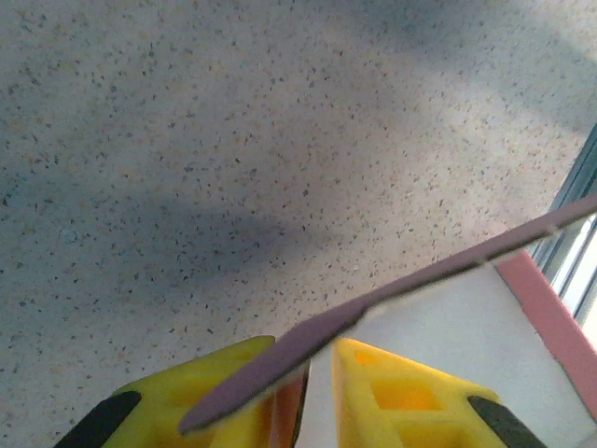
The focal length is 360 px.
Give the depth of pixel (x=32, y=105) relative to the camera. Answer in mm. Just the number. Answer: 184
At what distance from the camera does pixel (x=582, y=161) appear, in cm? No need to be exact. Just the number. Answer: 33
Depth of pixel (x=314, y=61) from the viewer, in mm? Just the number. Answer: 238
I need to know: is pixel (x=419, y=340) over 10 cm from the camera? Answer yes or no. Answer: yes
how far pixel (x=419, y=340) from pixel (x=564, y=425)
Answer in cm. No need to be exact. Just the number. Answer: 10
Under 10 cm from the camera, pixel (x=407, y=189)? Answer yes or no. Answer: no
